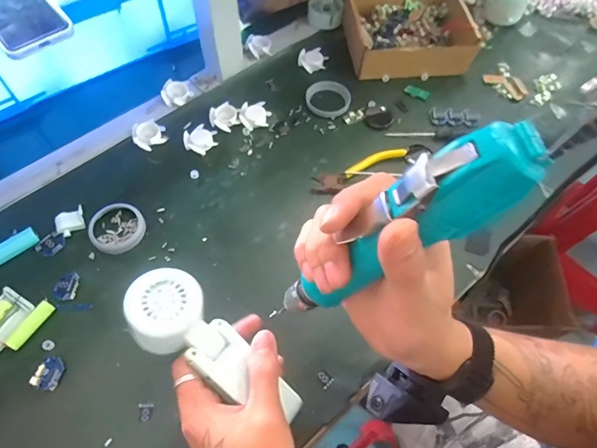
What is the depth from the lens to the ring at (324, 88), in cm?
56.0
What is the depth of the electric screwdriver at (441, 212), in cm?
22.4
